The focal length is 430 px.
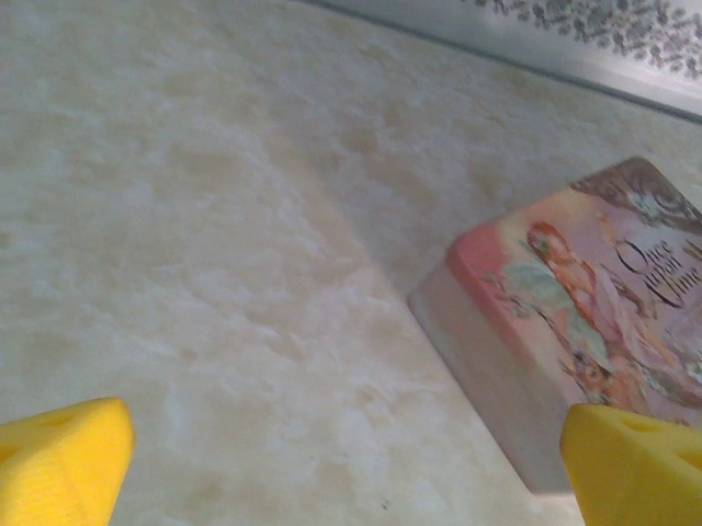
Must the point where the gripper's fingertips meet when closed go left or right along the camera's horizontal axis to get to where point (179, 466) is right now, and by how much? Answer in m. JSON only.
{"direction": "left", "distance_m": 0.097}

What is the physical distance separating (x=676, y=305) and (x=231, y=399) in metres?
0.312

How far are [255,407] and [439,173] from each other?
0.911 feet

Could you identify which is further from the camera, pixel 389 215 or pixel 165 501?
pixel 389 215

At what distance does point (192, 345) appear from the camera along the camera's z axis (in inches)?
11.21

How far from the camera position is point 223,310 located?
301 millimetres

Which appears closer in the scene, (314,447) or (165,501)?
(165,501)

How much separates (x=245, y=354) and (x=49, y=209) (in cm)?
17.4

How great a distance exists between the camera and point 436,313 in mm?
313

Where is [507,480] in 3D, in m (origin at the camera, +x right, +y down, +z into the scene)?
(0.113, 0.148, 0.296)

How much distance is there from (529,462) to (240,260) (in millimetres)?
245

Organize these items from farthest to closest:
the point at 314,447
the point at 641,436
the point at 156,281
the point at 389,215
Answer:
1. the point at 389,215
2. the point at 156,281
3. the point at 314,447
4. the point at 641,436

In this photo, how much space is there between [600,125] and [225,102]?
1.516 feet

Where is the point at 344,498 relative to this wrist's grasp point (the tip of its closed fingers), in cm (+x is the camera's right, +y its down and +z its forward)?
(0.0, 10.8, 17.1)

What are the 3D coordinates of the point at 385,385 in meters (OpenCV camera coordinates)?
(0.030, 0.084, 0.306)

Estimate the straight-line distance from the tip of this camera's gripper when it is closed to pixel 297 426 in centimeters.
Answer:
19.9

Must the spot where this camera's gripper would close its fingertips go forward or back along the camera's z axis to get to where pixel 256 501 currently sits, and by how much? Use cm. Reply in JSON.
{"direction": "forward", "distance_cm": 15.7}

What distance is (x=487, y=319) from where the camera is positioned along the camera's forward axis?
268 millimetres

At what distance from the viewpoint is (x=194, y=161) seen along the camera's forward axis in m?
0.356

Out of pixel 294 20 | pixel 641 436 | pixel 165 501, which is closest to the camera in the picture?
pixel 641 436

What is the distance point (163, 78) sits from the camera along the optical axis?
392 mm

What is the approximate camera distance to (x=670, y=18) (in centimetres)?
53.6

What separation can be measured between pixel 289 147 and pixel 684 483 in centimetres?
36.9

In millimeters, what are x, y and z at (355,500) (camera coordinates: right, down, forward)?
(8, 145, 265)

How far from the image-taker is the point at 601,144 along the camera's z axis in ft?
1.721

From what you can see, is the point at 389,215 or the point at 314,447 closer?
the point at 314,447

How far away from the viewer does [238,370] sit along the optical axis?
285mm
